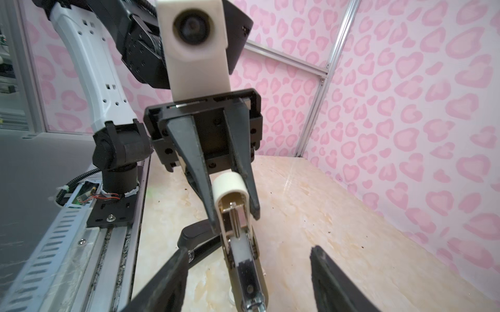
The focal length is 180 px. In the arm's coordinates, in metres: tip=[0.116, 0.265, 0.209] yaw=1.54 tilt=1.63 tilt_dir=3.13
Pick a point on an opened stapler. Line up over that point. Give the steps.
Opened stapler: pixel (243, 259)
Spot straight below the gripper: below the image
Offset right in the image ~ 0.006 m
Offset up in the image ~ 0.027 m
Image right, in the arm's axes = (cos(yaw), sin(yaw)) = (cos(1.54), sin(1.54)) = (0.031, 1.000)
Image up, in the arm's axes = (-sin(yaw), cos(yaw)) = (-1.000, 0.031)
Move = offset right * image right + offset up * image up = 0.006 * (0.031, 1.000) + 0.027 * (-1.000, 0.031) = (-0.027, 0.007) m
Goal = tip + move = (0.116, 0.265) + (-0.027, 0.007) = (0.089, 0.272) m
Length of the move = sqrt((-0.027)**2 + 0.007**2) = 0.028 m
Lined up already (within 0.02 m)? 0.028 >= 0.02, so no
